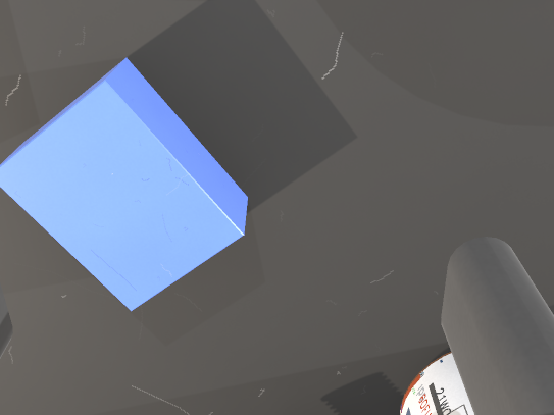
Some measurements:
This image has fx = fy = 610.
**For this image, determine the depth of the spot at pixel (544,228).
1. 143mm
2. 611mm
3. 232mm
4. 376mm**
3

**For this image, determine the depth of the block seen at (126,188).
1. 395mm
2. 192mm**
2

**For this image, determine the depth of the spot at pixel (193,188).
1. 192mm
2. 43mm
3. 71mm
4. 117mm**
1

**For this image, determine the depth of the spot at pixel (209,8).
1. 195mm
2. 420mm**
1

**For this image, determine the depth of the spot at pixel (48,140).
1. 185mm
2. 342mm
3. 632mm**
1

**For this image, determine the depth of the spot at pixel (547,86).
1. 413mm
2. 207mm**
2

